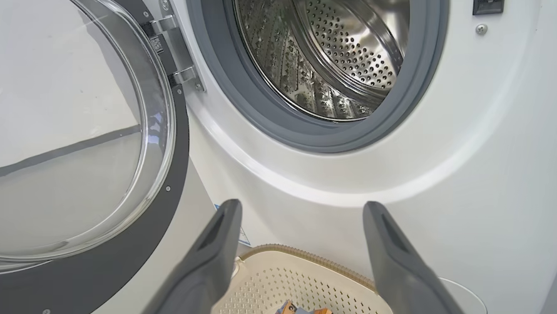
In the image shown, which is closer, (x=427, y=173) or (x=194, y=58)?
(x=427, y=173)

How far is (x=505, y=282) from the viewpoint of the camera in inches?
12.96

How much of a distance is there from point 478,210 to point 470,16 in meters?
0.188

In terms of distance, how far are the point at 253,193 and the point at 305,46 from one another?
32.6cm

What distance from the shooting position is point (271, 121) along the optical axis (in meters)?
0.430

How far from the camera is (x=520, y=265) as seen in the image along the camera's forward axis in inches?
12.09

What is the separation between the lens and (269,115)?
435 mm

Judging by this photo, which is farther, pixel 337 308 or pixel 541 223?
pixel 337 308

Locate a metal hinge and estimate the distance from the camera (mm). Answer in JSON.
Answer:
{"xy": [178, 46], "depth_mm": 429}

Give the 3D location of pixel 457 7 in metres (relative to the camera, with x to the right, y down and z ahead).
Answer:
(0.143, -0.120, 0.238)

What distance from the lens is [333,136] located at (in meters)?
0.388

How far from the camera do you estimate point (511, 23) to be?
0.721 feet

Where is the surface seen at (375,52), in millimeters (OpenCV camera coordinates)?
(195, -208, 609)

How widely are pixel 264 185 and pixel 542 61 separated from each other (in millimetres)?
383

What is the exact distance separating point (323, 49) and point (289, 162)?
312 millimetres

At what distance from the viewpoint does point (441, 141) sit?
30.6 cm

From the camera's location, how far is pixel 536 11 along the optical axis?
20.2cm

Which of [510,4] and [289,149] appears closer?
[510,4]
